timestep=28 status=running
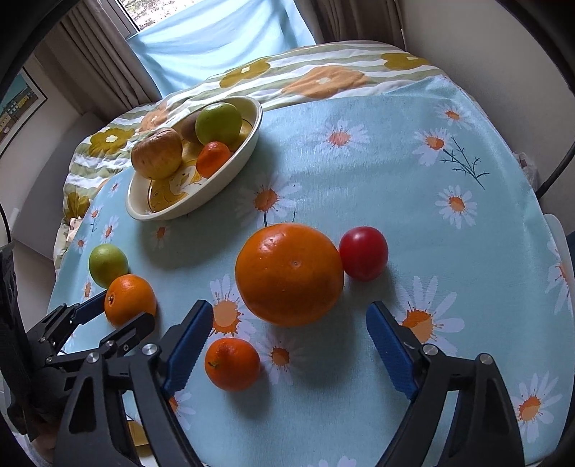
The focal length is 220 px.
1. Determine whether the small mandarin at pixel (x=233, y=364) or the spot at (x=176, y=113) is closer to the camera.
small mandarin at pixel (x=233, y=364)
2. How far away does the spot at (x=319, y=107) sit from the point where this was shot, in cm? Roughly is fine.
23
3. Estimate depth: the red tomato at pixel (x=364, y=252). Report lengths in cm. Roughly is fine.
12
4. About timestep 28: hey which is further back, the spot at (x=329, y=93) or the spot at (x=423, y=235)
spot at (x=329, y=93)
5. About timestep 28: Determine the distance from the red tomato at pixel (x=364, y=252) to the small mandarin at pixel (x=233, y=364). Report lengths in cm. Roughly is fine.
10
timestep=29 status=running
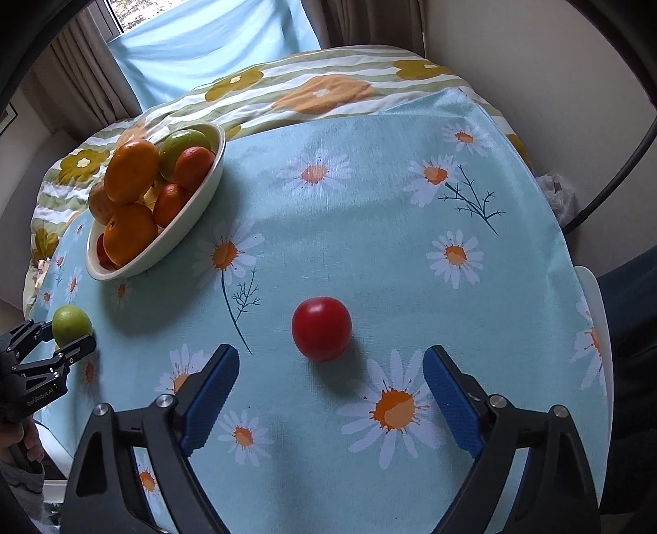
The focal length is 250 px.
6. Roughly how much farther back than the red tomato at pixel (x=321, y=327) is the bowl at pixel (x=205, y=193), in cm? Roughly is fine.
5
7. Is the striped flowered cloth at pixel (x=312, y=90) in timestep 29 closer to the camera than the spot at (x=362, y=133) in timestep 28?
No.
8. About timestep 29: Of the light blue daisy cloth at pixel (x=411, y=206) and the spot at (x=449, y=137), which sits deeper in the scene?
spot at (x=449, y=137)
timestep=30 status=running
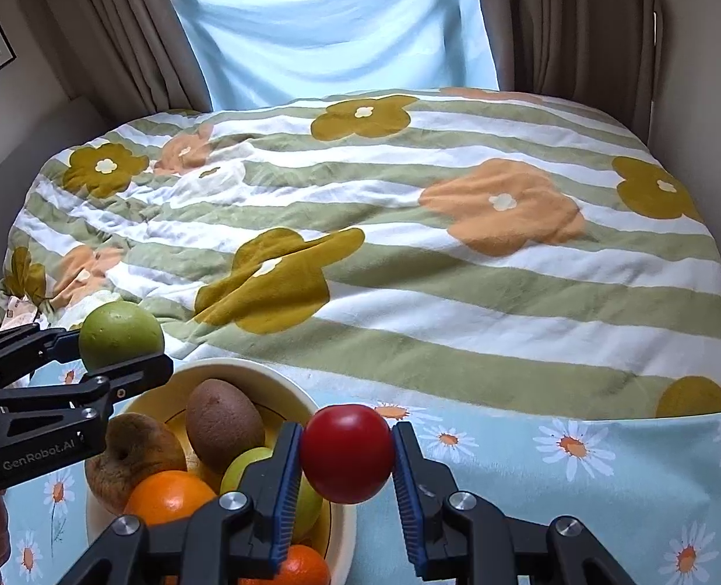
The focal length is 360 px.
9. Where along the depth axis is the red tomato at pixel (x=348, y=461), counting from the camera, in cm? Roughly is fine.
10
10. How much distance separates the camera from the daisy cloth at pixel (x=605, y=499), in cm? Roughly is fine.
15
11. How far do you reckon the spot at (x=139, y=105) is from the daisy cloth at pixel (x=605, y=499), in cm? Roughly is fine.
171
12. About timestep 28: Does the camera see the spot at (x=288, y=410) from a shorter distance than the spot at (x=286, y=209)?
Yes.
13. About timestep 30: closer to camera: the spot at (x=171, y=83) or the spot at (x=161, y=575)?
spot at (x=161, y=575)
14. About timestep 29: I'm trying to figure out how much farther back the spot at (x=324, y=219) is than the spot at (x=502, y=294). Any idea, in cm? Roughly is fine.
4
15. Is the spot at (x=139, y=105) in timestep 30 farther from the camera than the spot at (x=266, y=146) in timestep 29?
Yes.
